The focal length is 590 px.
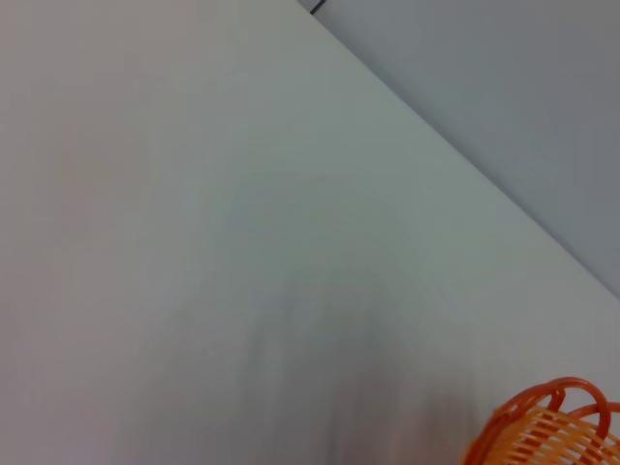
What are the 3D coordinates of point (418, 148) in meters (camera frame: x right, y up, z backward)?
(0.069, 0.052, -0.356)

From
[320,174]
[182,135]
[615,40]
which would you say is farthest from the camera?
[615,40]

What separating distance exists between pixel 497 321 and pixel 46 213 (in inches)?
9.44

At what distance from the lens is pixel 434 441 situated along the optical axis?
9.58 inches

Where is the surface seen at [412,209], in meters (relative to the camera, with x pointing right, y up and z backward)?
(0.059, 0.014, -0.318)

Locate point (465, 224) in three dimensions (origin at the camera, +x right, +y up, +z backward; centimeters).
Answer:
(9.6, 0.7, -35.1)

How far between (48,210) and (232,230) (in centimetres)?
6.7

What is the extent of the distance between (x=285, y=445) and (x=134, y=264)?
7.6 cm

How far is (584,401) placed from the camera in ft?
1.137

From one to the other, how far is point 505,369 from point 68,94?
0.241 meters

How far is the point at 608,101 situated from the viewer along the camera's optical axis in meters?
0.352

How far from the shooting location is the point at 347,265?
0.847ft

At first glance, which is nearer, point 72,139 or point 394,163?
point 72,139

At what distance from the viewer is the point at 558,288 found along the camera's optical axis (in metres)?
0.398

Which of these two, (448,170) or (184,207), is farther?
(448,170)

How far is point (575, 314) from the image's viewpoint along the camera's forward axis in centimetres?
39.7

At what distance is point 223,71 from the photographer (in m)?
0.263

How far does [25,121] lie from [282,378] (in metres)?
0.118

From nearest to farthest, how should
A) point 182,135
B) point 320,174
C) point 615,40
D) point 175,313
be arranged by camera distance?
point 175,313 < point 182,135 < point 320,174 < point 615,40

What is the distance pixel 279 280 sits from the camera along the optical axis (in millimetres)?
226

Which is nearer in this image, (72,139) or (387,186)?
(72,139)

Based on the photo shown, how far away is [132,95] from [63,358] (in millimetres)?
104

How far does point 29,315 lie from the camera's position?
15.9 cm
